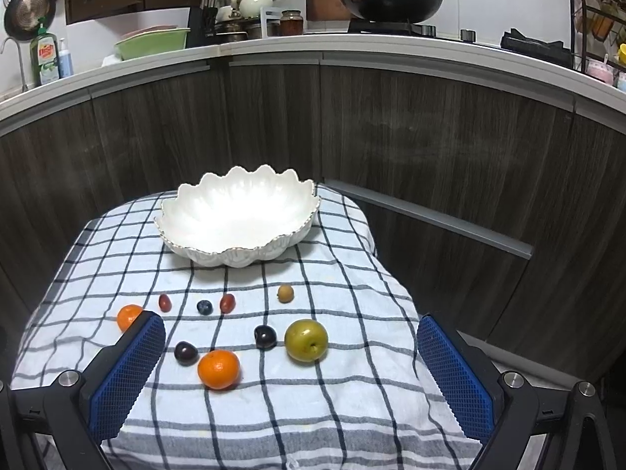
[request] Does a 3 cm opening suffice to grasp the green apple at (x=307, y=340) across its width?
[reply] No
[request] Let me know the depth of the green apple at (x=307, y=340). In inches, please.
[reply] About 12.1 in
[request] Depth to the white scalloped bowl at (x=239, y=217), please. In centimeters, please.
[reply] About 59.1 cm
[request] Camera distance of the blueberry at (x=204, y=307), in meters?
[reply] About 0.387 m
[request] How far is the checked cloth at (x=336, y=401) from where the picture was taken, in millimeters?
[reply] About 268 mm
